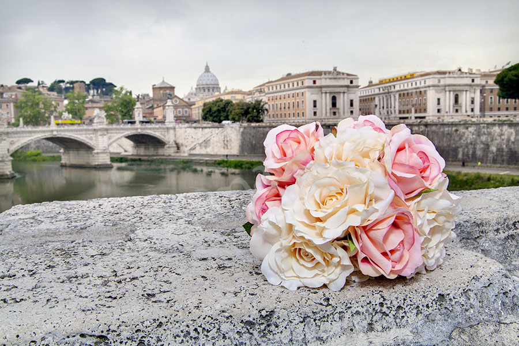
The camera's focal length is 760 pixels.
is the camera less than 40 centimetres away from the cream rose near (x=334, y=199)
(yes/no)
No.
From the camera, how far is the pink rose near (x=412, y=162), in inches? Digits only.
34.4
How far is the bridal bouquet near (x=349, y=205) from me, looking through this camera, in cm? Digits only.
86.3
